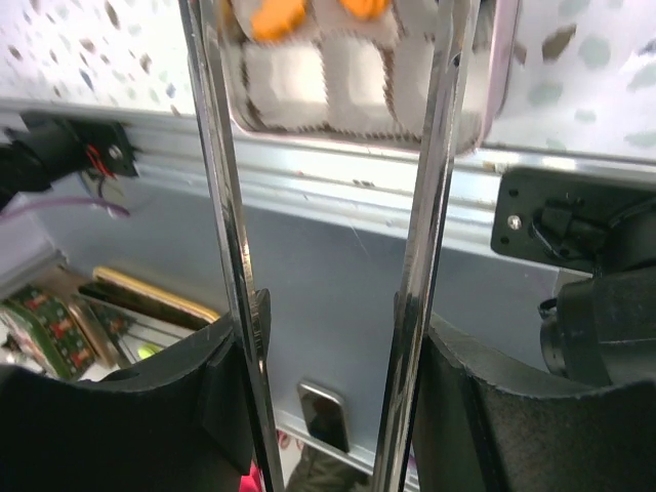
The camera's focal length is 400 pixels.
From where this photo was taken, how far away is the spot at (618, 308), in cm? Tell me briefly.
It's 16.2 centimetres away.
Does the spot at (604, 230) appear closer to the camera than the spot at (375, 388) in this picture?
Yes
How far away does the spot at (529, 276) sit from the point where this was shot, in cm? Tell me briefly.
31.3 centimetres, roughly.
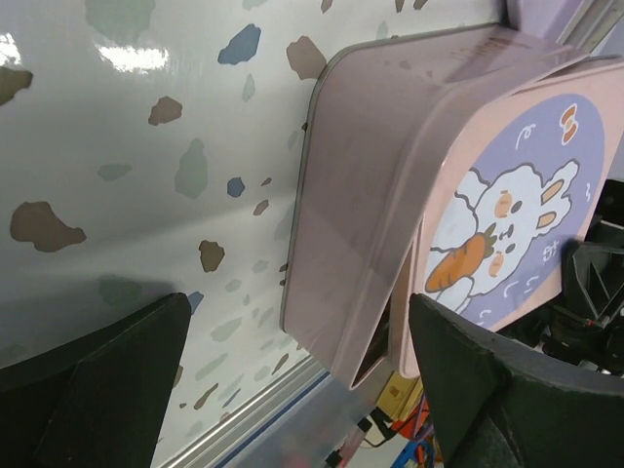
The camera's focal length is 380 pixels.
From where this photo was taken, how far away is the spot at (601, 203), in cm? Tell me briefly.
It's 37.6 centimetres away.
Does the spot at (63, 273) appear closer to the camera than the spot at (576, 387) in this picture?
No
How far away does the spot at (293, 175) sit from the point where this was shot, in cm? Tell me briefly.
16.4 centimetres, roughly.
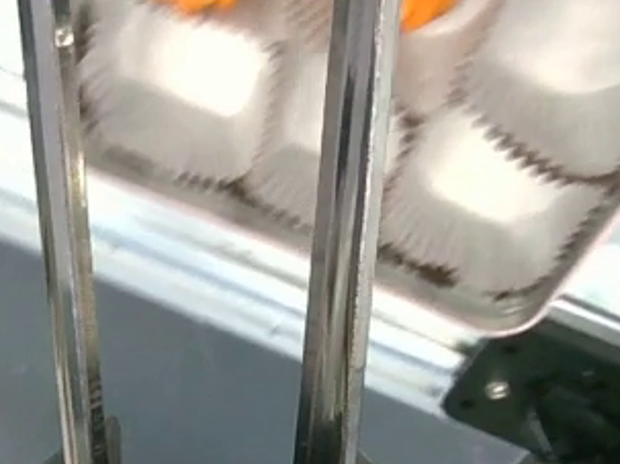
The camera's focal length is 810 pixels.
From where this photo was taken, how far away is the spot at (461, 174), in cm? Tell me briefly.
It's 29.0 centimetres away.
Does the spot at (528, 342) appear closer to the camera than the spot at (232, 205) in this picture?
No
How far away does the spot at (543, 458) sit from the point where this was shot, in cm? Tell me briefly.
38.5 centimetres, roughly.
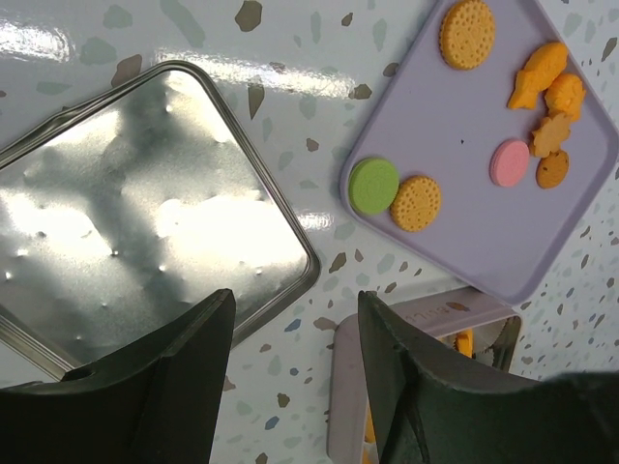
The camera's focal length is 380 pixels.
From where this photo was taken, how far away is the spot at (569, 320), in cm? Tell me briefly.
It's 52.7 centimetres away.
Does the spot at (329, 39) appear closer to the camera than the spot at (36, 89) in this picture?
No
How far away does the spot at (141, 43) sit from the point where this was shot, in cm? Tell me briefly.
20.5 centimetres, roughly.
